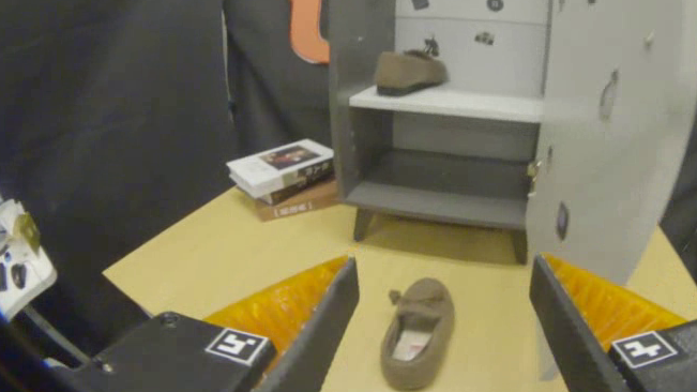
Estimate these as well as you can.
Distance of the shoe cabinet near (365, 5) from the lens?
55.6cm.

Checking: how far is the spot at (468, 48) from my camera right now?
Approximately 64.2cm.

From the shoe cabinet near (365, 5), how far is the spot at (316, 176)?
My estimate is 47.6cm.

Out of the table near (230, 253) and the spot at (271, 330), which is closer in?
Closer: the spot at (271, 330)

